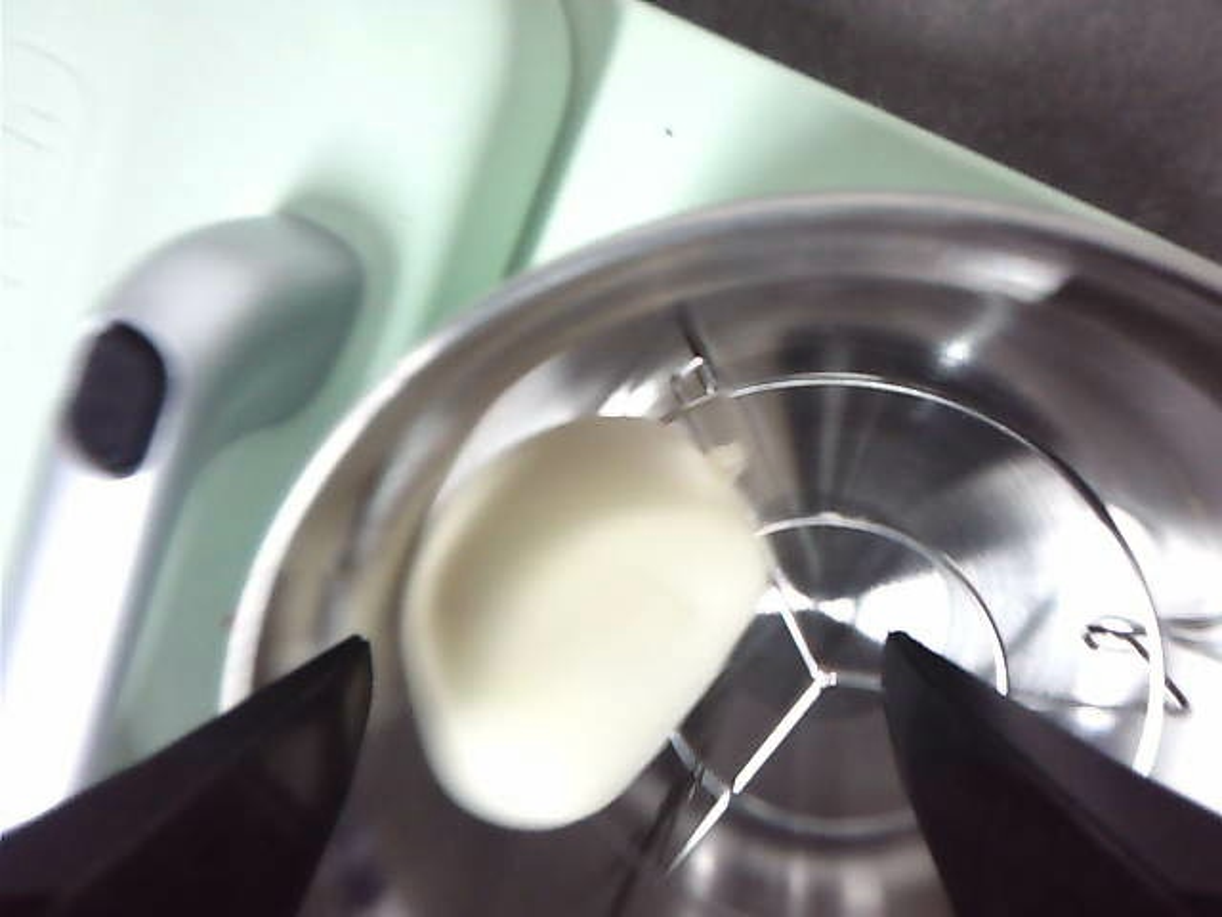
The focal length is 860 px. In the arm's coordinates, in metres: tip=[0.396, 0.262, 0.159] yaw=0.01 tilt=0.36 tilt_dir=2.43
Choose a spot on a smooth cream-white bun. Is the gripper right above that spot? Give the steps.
Smooth cream-white bun: pixel (573, 614)
Where the gripper would land: (639, 654)
Offset right in the picture ≈ -0.009 m
Offset up in the picture ≈ 0.006 m
Picture right, in the arm's axes = (cos(yaw), sin(yaw)) = (cos(0.01), sin(0.01)) = (1.000, 0.010)
Picture up, in the arm's axes = (-sin(yaw), cos(yaw)) = (-0.010, 1.000)
Move = offset right · picture right + offset up · picture up = -0.009 · (1.000, 0.010) + 0.006 · (-0.010, 1.000) = (-0.009, 0.006) m
Goal = tip + move = (0.396, 0.262) + (-0.009, 0.006) = (0.387, 0.268) m
Length of the move = √((-0.009)² + 0.006²) = 0.011 m
Lined up (within 0.02 m)? 0.011 < 0.02, so yes
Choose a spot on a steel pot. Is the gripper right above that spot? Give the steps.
Steel pot: pixel (955, 239)
Where the gripper would land: (639, 654)
Offset right in the picture ≈ 0.041 m
Offset up in the picture ≈ 0.060 m
Picture right, in the arm's axes = (cos(yaw), sin(yaw)) = (cos(0.01), sin(0.01)) = (1.000, 0.010)
Picture up, in the arm's axes = (-sin(yaw), cos(yaw)) = (-0.010, 1.000)
Move = offset right · picture right + offset up · picture up = 0.041 · (1.000, 0.010) + 0.060 · (-0.010, 1.000) = (0.040, 0.060) m
Goal = tip + move = (0.396, 0.262) + (0.040, 0.060) = (0.436, 0.322) m
Length of the move = √(0.040² + 0.060²) = 0.072 m
Lined up (within 0.02 m)? 0.072 ≥ 0.02, so no
